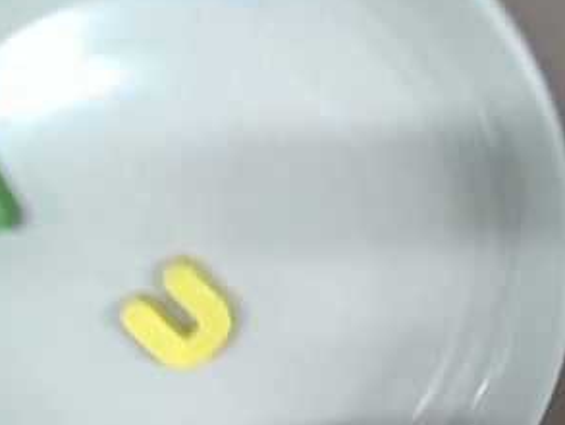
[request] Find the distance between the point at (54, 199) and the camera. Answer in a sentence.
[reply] The point at (54, 199) lies at roughly 18.6 cm from the camera.
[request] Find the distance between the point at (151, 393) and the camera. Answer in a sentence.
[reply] The point at (151, 393) lies at roughly 19.7 cm from the camera.
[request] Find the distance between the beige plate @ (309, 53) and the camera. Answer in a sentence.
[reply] The beige plate @ (309, 53) lies at roughly 18.3 cm from the camera.
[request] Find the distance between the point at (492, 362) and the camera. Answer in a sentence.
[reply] The point at (492, 362) lies at roughly 19.0 cm from the camera.
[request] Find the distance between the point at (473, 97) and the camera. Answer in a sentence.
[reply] The point at (473, 97) lies at roughly 17.6 cm from the camera.
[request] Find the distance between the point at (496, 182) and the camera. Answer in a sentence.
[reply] The point at (496, 182) lies at roughly 18.2 cm from the camera.
